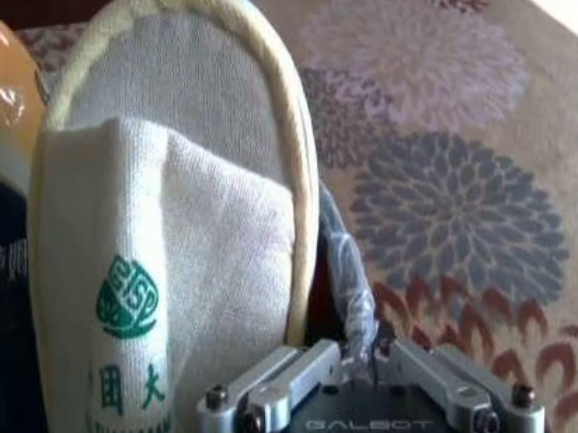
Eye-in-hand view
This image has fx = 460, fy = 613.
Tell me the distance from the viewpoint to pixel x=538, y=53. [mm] About 1080 millimetres
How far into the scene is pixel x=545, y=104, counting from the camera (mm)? About 952 millimetres
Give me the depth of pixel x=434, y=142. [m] About 0.869 metres
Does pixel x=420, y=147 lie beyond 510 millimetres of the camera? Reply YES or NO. YES
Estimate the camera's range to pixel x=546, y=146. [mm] About 864 millimetres
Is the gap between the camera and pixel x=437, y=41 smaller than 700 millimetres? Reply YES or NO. NO
